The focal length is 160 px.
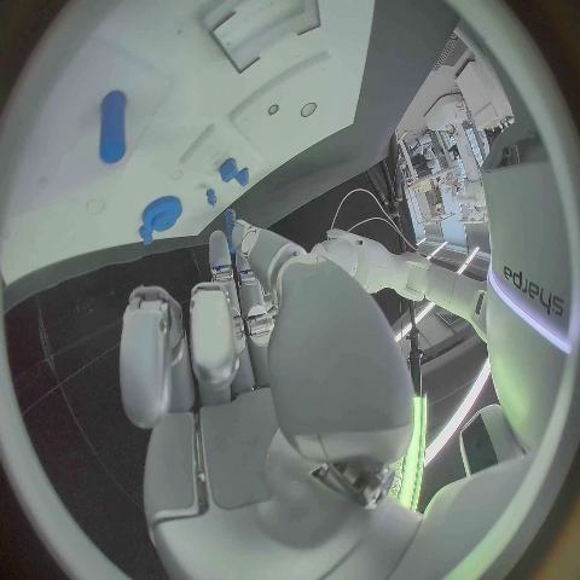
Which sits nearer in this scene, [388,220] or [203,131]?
[203,131]

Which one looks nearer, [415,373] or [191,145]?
[191,145]

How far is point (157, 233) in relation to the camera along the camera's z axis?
252mm

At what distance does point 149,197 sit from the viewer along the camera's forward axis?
0.523 ft

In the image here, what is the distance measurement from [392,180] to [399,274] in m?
0.43

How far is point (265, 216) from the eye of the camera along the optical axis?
578 mm

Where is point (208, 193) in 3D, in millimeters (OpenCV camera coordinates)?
(-113, -114, 214)

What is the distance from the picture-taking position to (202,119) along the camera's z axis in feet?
0.37

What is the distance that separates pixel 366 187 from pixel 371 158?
6.24 inches

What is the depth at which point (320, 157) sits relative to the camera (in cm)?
32.3

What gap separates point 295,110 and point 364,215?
1.910 feet

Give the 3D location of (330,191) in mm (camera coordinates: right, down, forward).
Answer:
(198, -333, 634)

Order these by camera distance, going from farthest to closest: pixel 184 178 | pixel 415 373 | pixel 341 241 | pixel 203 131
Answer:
pixel 415 373, pixel 341 241, pixel 184 178, pixel 203 131

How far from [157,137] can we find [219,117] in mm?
62

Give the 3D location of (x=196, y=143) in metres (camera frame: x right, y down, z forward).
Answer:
(-0.095, -0.127, 0.136)

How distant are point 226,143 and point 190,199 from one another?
11.3cm

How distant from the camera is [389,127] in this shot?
273 mm

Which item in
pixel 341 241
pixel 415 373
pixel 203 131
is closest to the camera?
pixel 203 131

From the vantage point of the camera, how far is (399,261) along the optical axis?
0.39 metres

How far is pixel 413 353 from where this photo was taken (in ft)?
1.74

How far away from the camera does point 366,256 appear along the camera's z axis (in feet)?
1.05

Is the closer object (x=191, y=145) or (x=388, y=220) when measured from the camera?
(x=191, y=145)

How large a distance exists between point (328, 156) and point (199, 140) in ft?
0.99
